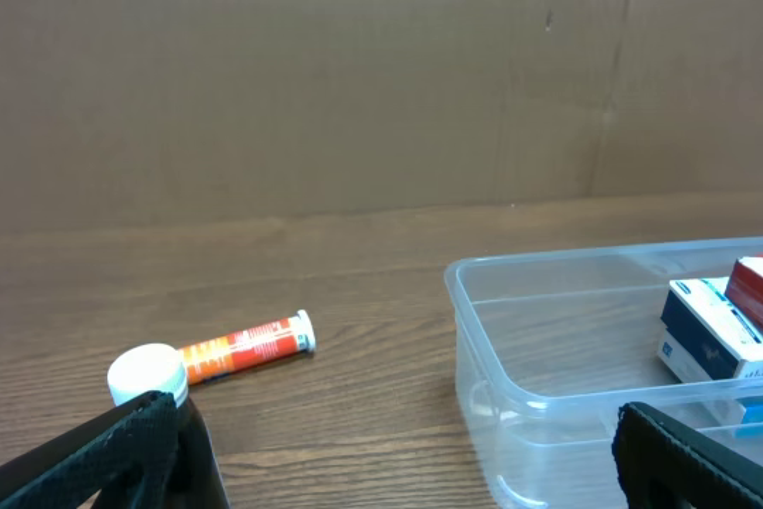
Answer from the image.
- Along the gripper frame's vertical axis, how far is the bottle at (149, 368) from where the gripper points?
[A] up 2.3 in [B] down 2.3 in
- B
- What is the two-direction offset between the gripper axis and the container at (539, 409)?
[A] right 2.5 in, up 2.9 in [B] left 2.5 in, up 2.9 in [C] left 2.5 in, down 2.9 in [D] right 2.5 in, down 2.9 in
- D
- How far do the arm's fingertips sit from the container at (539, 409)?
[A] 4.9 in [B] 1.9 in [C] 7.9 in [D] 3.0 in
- A
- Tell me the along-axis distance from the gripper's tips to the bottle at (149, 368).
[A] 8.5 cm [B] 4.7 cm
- A
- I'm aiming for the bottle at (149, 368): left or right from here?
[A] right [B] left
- B
